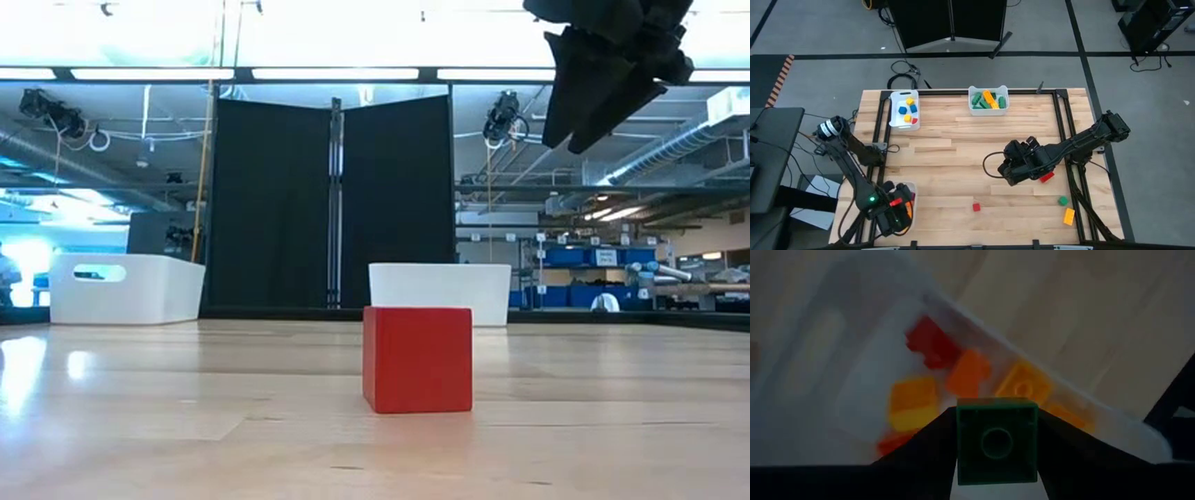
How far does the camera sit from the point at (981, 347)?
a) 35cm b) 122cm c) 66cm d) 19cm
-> d)
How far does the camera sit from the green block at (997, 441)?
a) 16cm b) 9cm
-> b)
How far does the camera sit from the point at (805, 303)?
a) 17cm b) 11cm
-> a)
